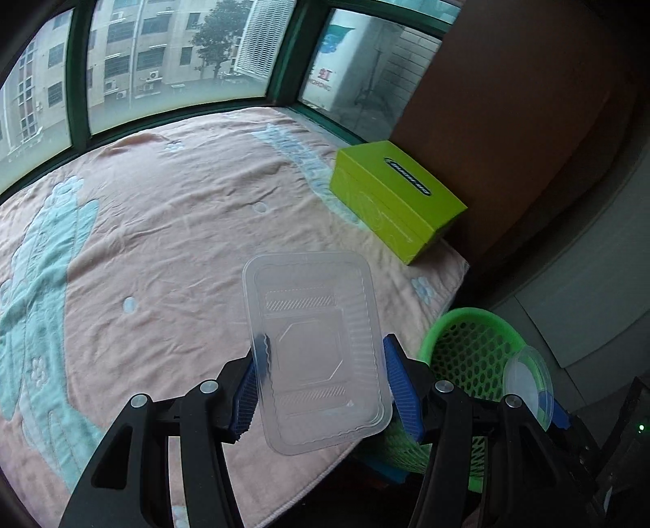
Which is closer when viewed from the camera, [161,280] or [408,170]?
[161,280]

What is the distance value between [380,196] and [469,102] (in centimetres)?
25.5

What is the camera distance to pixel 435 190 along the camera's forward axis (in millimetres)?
379

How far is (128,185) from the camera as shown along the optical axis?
0.308 meters

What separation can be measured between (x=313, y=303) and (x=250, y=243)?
0.214m

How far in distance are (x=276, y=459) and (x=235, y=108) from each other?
0.795m

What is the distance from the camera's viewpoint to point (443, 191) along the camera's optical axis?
0.383 m

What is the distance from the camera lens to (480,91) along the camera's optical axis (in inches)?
10.81

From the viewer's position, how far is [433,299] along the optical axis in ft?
1.195

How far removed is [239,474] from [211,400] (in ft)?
0.574

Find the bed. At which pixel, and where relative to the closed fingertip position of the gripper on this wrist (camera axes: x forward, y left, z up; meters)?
(163, 244), offset (0.145, 0.210, 0.077)

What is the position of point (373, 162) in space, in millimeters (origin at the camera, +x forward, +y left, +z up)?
(375, -80, 187)

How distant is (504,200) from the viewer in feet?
1.146

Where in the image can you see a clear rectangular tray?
[315,366]

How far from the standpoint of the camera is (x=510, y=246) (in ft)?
2.099

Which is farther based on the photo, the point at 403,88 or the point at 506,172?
the point at 403,88

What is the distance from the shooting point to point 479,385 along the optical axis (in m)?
0.379

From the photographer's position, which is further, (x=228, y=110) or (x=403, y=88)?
(x=403, y=88)

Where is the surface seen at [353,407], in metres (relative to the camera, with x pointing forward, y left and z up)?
(0.123, -0.016, -0.072)
